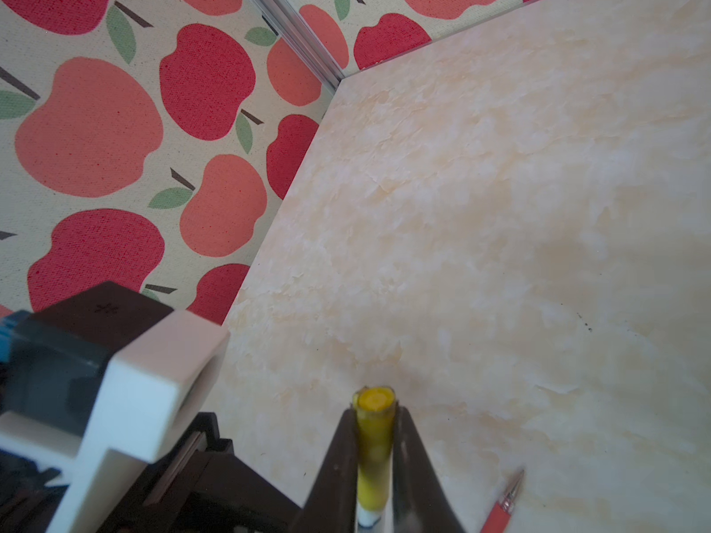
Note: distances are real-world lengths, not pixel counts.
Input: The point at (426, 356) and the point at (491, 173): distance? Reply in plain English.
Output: About 186 millimeters apart.
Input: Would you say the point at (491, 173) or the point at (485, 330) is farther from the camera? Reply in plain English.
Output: The farther one is the point at (491, 173).
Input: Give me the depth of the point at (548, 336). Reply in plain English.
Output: Depth: 214 millimeters.
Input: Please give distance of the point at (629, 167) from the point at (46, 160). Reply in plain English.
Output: I get 665 millimeters.
